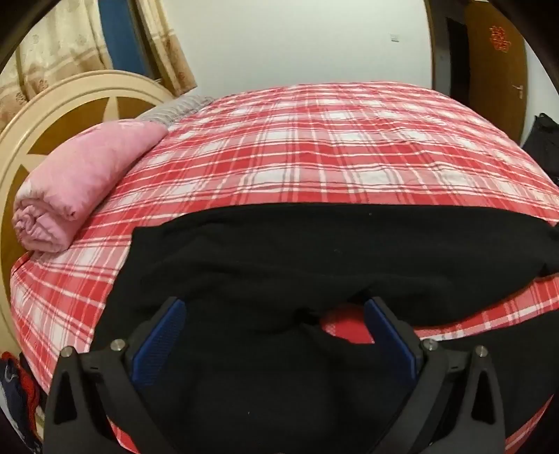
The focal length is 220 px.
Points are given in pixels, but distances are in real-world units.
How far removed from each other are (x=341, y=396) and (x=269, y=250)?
0.15 meters

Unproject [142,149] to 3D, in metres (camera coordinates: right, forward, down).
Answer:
(-0.449, 0.596, -0.305)

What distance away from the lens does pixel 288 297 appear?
172mm

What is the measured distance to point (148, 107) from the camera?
1.07 m

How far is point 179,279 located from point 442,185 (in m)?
0.35

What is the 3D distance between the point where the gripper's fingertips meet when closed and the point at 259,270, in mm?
65

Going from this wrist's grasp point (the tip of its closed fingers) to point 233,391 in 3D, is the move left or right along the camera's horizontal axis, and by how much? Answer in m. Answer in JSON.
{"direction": "left", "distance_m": 0.029}

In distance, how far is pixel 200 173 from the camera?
0.41 metres

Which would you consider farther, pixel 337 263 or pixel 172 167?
pixel 172 167

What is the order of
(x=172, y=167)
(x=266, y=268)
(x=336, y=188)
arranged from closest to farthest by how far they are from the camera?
(x=266, y=268)
(x=336, y=188)
(x=172, y=167)

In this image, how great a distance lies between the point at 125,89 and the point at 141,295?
1.40 m

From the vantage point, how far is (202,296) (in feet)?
0.63

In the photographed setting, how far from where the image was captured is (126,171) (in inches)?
21.64

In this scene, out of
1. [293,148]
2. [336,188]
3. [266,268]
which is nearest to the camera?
[266,268]

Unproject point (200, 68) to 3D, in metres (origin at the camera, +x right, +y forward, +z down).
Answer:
(-0.586, 1.270, -1.376)

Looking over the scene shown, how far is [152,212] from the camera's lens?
35.9 cm

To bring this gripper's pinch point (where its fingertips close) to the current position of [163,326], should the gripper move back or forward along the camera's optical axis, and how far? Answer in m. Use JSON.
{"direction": "back", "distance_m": 0.044}

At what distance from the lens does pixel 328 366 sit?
0.13 meters

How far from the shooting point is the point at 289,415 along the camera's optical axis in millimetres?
109

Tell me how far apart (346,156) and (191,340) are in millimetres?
338

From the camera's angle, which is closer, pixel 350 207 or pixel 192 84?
pixel 350 207

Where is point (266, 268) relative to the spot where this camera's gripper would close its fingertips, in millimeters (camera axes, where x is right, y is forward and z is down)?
(-6, 63, -8)

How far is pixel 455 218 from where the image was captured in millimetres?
180

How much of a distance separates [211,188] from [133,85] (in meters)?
1.32

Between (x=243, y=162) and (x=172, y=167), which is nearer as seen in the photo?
(x=243, y=162)

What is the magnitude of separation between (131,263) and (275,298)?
0.21 meters

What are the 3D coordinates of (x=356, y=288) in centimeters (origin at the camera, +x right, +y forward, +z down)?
(6.8, 16.1, 4.0)
